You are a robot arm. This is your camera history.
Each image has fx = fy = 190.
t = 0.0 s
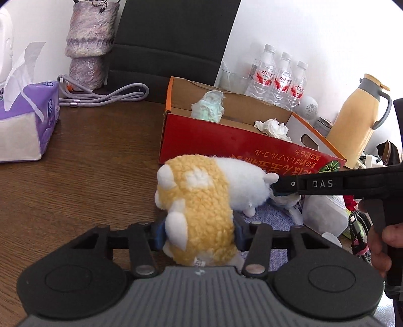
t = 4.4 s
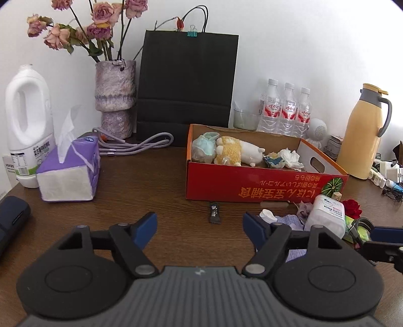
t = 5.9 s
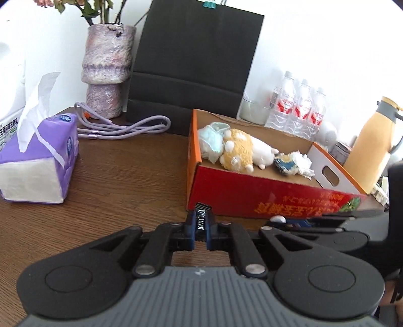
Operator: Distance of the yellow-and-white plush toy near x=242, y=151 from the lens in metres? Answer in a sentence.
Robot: The z-distance from the camera to the yellow-and-white plush toy near x=242, y=151 is 0.309 m.
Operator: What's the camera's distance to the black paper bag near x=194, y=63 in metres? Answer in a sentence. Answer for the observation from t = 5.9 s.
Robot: The distance between the lens and the black paper bag near x=194, y=63 is 0.355 m.
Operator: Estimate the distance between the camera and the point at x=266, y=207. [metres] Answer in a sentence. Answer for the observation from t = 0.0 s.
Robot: The point at x=266, y=207 sits 0.215 m from the camera.
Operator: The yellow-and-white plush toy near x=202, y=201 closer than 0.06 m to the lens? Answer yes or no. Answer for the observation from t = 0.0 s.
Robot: No.
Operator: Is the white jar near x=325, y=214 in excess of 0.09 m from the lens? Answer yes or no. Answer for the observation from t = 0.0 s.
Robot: Yes.
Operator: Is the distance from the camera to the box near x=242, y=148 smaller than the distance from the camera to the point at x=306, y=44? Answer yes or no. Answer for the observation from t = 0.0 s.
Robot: Yes.
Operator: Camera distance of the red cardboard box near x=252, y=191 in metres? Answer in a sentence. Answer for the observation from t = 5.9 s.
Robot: Looking through the camera, the red cardboard box near x=252, y=191 is about 0.213 m away.
